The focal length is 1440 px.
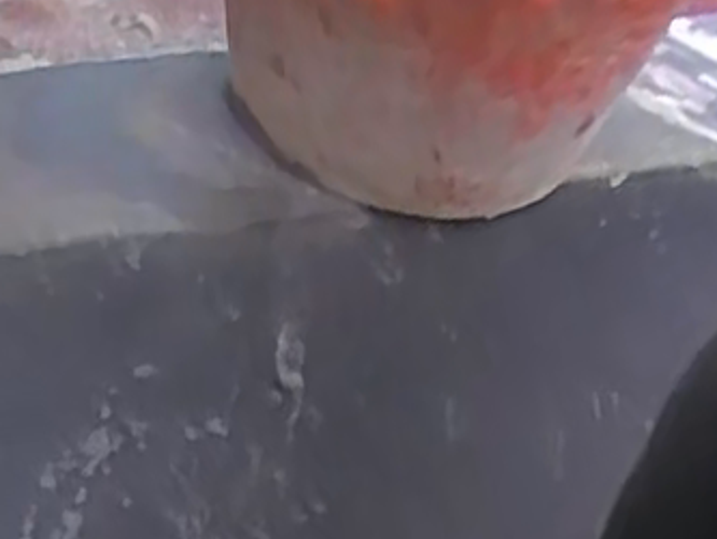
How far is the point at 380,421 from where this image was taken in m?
0.699

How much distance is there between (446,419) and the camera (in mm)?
721

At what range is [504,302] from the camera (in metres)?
0.666

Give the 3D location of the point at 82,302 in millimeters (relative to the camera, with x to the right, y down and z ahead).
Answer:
(-108, 13, 557)

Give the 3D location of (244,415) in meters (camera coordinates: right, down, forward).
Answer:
(-0.052, 0.066, 0.651)

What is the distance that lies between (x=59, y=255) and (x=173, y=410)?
4.60 inches

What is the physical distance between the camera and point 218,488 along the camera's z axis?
2.240 ft

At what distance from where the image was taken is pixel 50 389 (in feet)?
1.926

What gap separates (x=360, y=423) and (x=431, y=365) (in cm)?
4.6

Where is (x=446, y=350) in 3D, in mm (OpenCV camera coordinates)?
(41, 37, 679)

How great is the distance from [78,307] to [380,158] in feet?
0.430

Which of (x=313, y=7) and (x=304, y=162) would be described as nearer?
(x=313, y=7)

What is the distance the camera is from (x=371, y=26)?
506 millimetres

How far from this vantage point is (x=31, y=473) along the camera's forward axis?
621 millimetres

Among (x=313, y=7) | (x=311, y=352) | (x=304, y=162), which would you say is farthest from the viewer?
(x=311, y=352)

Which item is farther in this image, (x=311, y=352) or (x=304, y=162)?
(x=311, y=352)

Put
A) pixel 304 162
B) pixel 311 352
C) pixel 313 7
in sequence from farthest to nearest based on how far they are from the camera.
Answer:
pixel 311 352, pixel 304 162, pixel 313 7

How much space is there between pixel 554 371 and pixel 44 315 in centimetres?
27.8

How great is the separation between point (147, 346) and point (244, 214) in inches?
2.89

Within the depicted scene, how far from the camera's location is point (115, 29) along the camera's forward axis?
0.760 m

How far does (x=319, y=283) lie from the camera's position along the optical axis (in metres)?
0.601

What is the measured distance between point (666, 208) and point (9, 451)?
0.312 meters
